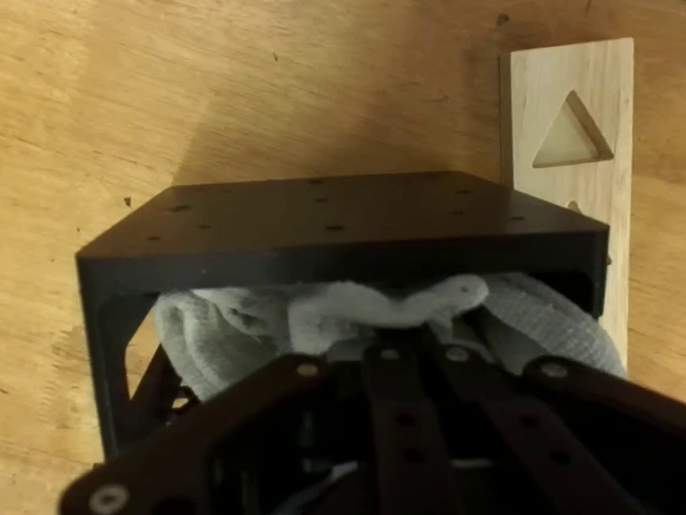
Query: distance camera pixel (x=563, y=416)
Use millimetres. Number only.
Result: 119
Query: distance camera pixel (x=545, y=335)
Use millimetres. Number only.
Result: 154
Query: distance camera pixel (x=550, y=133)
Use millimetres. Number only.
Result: 274
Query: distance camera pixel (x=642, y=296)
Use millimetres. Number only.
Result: 306
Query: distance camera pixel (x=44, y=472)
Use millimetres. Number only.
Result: 298
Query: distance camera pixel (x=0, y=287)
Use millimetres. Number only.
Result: 272
